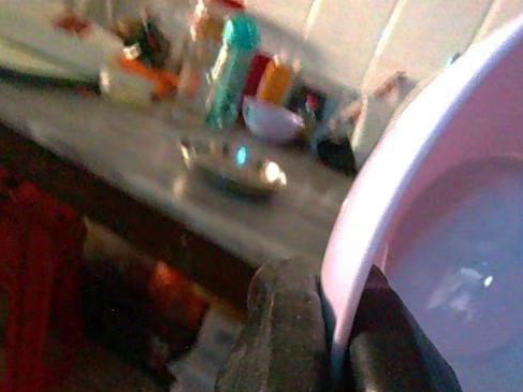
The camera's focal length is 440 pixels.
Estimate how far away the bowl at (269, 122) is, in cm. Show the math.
Physical size: about 12.8 cm
Edge pixels: (242, 113), (300, 132)
Apparent size = sqrt((300 - 242)^2 + (132 - 113)^2) = 61 px
Distance from the camera = focal length * physical size / apparent size = 440 * 12.8 / 61 = 92.3 cm
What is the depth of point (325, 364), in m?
0.06
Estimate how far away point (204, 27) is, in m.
1.01
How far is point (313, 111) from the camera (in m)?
1.00
